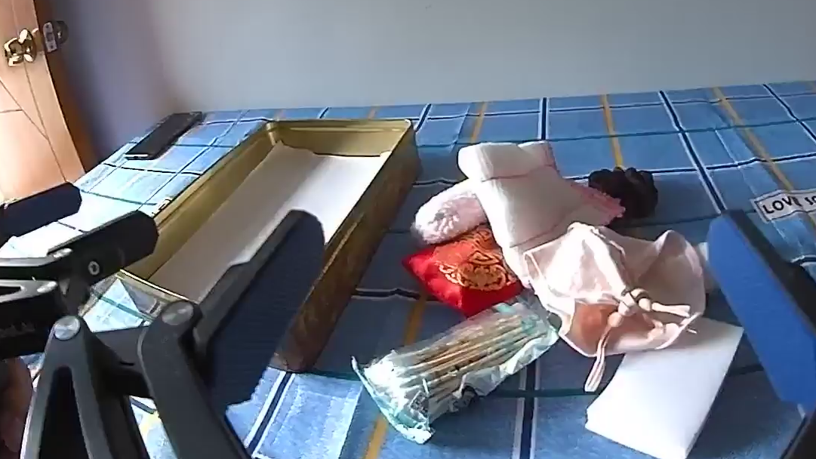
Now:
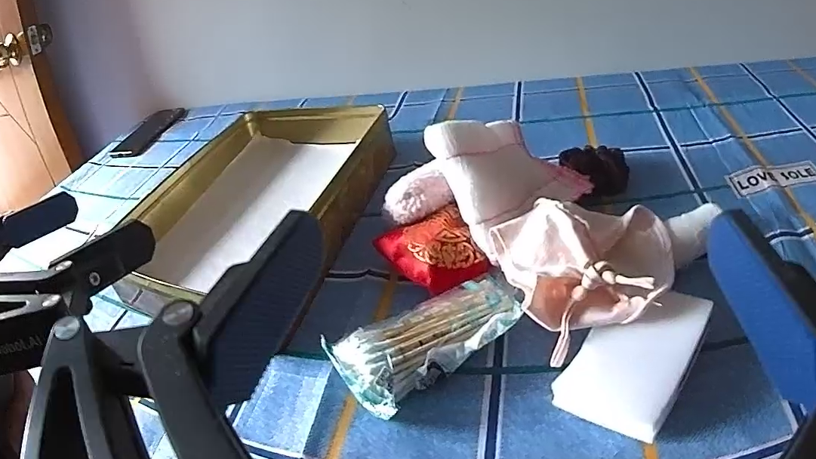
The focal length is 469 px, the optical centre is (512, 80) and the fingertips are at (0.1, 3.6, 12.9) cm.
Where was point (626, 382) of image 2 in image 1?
[659, 407]
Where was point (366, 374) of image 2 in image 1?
[400, 398]
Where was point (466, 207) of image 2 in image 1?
[500, 230]
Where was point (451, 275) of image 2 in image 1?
[483, 297]
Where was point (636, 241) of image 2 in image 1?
[668, 267]
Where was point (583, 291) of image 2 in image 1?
[620, 318]
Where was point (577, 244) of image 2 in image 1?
[613, 270]
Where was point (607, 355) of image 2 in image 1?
[641, 381]
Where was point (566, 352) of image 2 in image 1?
[601, 377]
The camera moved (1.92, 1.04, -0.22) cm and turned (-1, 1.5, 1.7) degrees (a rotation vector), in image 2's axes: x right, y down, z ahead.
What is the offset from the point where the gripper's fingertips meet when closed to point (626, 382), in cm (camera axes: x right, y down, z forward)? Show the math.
Same point in image 1: (659, 407)
Lens distortion: too large to triangulate
Depth ~ 20.9 cm
Right of the camera ~ 6.2 cm
Down from the camera ~ 16.3 cm
Offset = (right, down, depth) - fingertips = (6.2, 16.3, 20.9) - (0.1, 3.6, 12.9) = (6.1, 12.7, 8.0) cm
Would the fingertips close on that exact spot? no
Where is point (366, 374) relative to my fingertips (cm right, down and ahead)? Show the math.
Same point in image 1: (400, 398)
Lens distortion: too large to triangulate
Depth ~ 21.3 cm
Right of the camera ~ -8.0 cm
Down from the camera ~ 16.2 cm
Offset = (right, down, depth) - fingertips = (-8.0, 16.2, 21.3) - (0.1, 3.6, 12.9) = (-8.1, 12.6, 8.4) cm
Would the fingertips close on that exact spot? no
